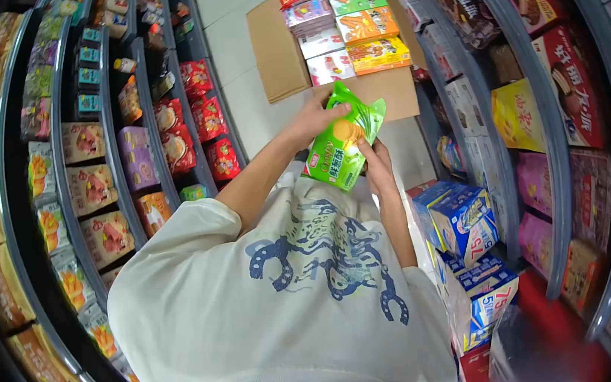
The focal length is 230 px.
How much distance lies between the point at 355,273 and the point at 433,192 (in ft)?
2.878

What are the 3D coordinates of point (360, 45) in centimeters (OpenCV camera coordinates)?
(15.1, -40.7, 54.6)

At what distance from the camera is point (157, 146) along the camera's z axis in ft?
2.772

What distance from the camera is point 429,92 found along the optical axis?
1.080 meters

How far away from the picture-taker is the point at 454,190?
0.847 m

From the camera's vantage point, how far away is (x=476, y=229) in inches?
28.54

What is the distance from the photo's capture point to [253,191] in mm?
394

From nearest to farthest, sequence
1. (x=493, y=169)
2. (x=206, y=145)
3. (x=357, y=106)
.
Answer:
(x=357, y=106) < (x=493, y=169) < (x=206, y=145)

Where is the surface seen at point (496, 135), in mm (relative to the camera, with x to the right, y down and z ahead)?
(606, -169, 535)

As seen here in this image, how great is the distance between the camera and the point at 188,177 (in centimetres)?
107.7

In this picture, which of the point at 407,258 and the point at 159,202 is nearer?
the point at 407,258

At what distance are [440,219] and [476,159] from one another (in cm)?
29.3

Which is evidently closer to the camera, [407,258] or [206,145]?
[407,258]

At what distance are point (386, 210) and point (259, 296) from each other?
12.30 inches

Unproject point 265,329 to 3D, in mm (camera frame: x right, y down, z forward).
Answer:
(-32, 110, 159)

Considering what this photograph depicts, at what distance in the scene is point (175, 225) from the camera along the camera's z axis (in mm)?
306

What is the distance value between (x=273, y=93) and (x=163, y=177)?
592 mm

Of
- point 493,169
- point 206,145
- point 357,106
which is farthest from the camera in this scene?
point 206,145

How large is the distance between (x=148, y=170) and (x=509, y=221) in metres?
1.395

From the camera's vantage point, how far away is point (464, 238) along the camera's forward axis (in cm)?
72.9

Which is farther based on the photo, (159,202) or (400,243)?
(159,202)

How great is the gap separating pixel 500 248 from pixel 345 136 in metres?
0.986

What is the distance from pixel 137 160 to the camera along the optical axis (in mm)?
734
